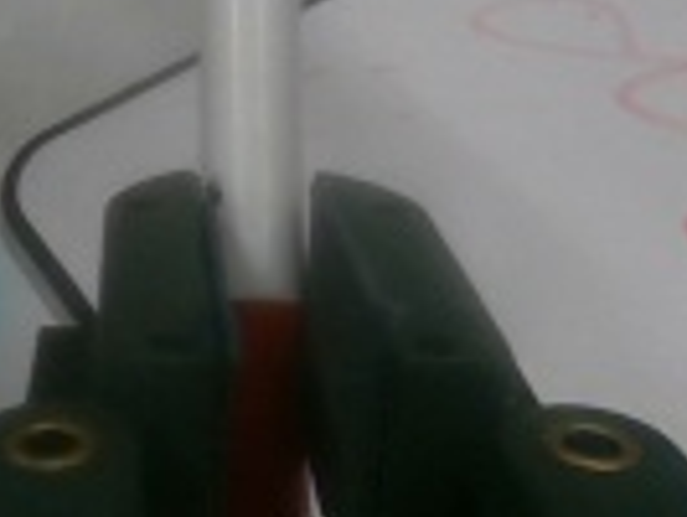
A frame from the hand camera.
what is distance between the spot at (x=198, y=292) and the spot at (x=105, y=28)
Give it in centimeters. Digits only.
18.8
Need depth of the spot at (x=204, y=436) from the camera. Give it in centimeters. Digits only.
7.5
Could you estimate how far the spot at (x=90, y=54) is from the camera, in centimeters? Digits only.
25.1
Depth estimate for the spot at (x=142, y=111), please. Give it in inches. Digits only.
9.2
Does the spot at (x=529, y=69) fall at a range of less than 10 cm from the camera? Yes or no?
No
